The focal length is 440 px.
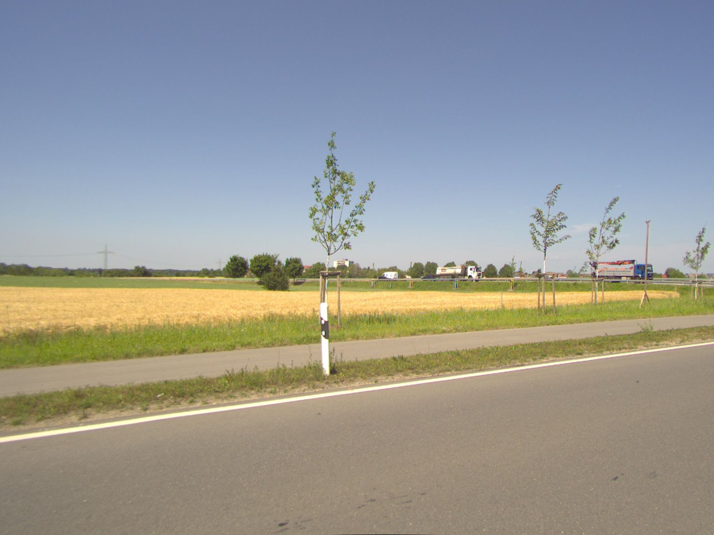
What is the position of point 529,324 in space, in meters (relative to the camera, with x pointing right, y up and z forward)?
(5.65, -1.81, 14.02)

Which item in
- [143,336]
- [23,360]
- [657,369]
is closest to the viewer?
[657,369]

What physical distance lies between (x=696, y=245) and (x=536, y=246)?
2597 centimetres

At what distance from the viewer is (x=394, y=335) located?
12.0 metres

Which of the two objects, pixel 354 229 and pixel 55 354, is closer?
pixel 55 354

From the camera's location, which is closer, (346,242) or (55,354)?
(55,354)

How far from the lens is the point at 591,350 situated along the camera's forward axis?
798 cm

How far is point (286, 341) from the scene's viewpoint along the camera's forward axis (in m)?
11.2

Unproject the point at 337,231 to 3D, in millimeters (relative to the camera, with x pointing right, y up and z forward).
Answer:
(-592, 1095, 13999)

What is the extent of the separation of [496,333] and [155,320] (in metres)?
10.1

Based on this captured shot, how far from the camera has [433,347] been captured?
8.75m

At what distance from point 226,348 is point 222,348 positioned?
78mm

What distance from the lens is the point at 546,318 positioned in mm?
15957

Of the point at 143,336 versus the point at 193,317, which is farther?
the point at 193,317

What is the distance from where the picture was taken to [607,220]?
26.4 meters

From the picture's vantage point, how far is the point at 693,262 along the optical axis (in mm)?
34922

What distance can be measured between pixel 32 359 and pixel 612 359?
10830 mm

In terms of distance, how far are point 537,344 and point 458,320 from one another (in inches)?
270

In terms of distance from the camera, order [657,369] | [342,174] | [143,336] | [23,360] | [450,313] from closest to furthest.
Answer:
[657,369], [23,360], [143,336], [342,174], [450,313]

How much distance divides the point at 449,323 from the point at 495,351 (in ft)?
22.0

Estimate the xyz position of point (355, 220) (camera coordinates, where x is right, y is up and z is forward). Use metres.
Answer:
(-0.04, 1.43, 14.06)

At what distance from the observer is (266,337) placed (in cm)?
1145

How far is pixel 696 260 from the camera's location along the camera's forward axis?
3452 centimetres
